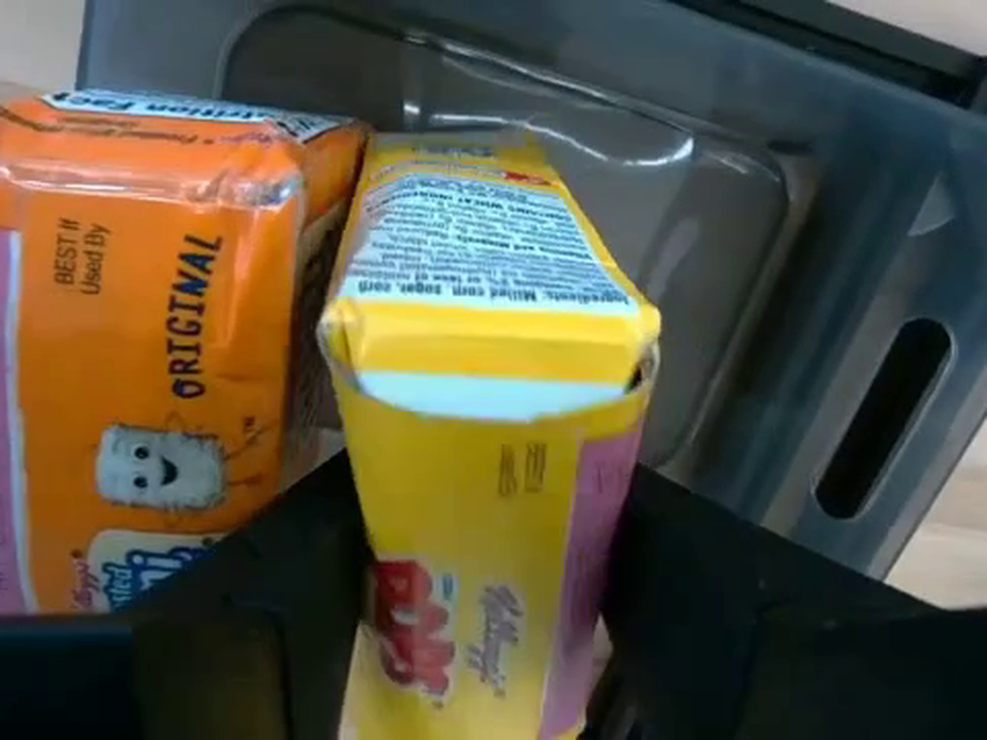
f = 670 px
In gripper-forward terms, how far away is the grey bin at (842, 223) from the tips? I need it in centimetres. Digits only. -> 10.8
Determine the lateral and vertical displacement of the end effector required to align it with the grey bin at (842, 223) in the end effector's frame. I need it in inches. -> right: 4.5; up: 1.0
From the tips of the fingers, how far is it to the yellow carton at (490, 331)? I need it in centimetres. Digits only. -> 4.7
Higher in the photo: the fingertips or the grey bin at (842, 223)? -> the grey bin at (842, 223)
